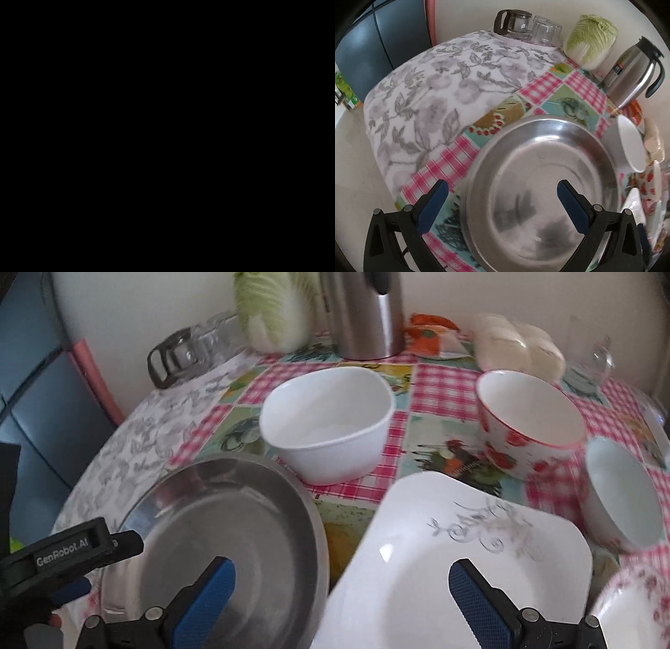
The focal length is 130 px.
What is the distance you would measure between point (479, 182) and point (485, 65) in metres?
0.245

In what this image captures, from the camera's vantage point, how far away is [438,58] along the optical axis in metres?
0.250

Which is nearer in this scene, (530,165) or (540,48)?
(530,165)

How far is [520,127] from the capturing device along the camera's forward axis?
15.4 cm

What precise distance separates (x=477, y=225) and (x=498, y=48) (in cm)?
39.6

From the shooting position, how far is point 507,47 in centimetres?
29.5

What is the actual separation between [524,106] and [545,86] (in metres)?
0.083

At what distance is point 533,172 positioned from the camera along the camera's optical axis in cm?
16.5

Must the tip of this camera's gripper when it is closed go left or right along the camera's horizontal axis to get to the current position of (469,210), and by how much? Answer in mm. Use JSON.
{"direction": "left", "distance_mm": 32}

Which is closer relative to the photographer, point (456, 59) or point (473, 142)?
point (473, 142)

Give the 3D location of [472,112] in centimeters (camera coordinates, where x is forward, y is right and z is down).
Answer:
(19.2, -4.5, -5.0)

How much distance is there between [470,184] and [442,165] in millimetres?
60

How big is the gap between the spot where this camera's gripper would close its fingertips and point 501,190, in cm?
3.1

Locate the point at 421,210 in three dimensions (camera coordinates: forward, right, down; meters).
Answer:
(0.062, -0.051, 0.042)

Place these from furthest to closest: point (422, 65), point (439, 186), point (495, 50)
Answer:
point (495, 50), point (422, 65), point (439, 186)

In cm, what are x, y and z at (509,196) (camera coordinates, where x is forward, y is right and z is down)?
(15.0, 0.8, 6.5)

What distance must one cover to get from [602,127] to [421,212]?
1.067ft

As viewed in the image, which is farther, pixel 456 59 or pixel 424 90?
pixel 456 59

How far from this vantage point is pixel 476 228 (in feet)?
0.364

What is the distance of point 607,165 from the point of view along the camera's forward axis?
155 mm

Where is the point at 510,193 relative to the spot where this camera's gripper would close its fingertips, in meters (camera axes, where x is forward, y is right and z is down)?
(0.021, 0.010, 0.027)

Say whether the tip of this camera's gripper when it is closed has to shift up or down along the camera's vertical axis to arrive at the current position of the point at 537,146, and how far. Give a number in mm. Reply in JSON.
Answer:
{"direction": "up", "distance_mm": 31}

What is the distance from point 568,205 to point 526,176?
82 mm

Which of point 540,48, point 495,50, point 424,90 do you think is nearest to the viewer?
point 424,90

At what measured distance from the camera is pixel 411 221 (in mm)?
51

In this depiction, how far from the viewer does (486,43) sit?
11.71 inches

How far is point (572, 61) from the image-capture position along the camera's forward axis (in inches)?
12.49
